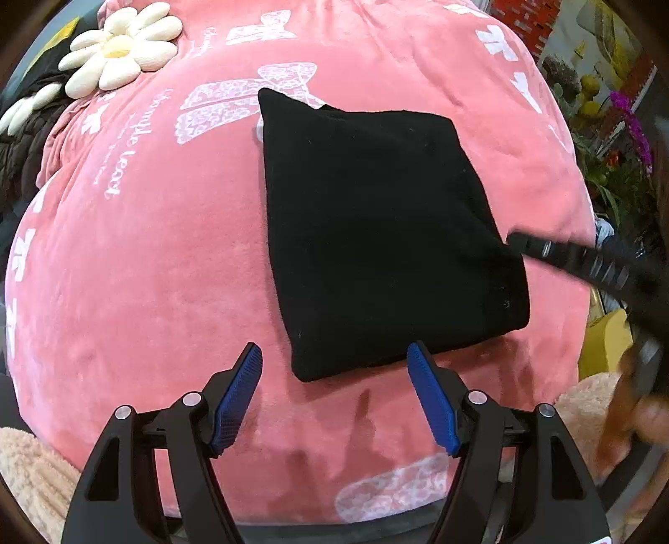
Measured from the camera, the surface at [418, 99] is 35.4 centimetres away.
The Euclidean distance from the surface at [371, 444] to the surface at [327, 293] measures 11.3 centimetres.
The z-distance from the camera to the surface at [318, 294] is 16.1 centimetres.
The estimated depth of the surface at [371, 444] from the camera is 15.7 centimetres.
